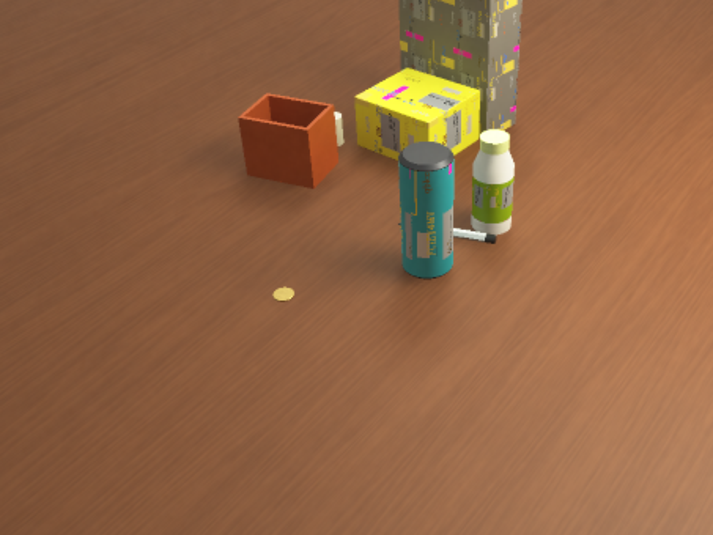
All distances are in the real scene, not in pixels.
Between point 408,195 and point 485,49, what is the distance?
0.994 ft

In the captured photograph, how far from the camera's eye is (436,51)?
1.13 metres

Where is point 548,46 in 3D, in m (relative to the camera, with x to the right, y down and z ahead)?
(0.292, -0.336, 1.361)

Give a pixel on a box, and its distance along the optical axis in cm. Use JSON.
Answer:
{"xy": [416, 114], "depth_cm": 106.0}

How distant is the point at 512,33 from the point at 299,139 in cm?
29.2

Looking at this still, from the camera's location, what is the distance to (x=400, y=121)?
107.2 centimetres

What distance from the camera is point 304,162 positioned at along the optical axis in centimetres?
105.0

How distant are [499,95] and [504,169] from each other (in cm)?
22.5

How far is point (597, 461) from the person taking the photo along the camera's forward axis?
0.71 m

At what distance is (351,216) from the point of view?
1.01 meters

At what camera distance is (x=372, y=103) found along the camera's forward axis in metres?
1.09

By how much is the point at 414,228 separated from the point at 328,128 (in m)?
0.25

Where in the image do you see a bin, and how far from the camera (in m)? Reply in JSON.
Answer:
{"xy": [288, 143], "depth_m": 1.045}

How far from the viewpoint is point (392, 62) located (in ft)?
4.41

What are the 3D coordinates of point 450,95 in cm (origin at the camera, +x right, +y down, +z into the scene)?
(11.5, -21.0, 109.5)

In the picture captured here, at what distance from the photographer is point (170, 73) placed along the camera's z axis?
1352 mm

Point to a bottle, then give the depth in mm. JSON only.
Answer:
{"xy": [493, 184], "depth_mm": 932}
